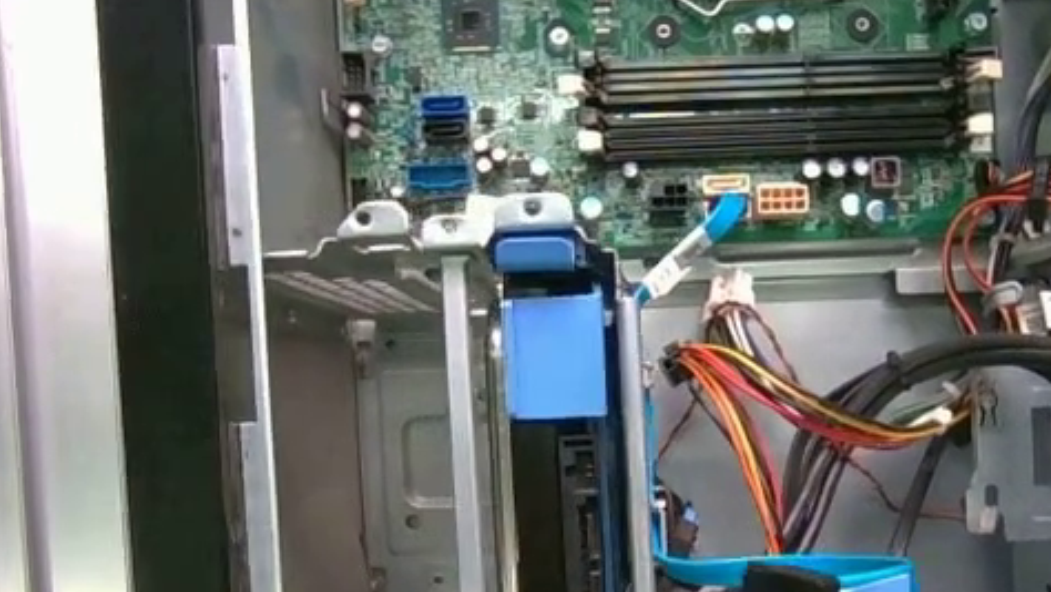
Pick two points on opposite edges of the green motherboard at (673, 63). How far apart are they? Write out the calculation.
True size ≈ 22.8 cm
Edges: (344, 63), (963, 63)
Apparent size = 963 - 344 = 619 px
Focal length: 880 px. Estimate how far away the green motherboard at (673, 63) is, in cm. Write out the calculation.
Depth = focal length * true size / apparent size = 880 * 22.8 / 619 = 32.4 cm
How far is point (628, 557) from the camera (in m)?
0.205
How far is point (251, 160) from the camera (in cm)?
18.0
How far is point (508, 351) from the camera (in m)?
0.189
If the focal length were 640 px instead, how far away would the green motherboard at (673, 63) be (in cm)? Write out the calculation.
Depth = focal length * true size / apparent size = 640 * 22.8 / 619 = 23.6 cm
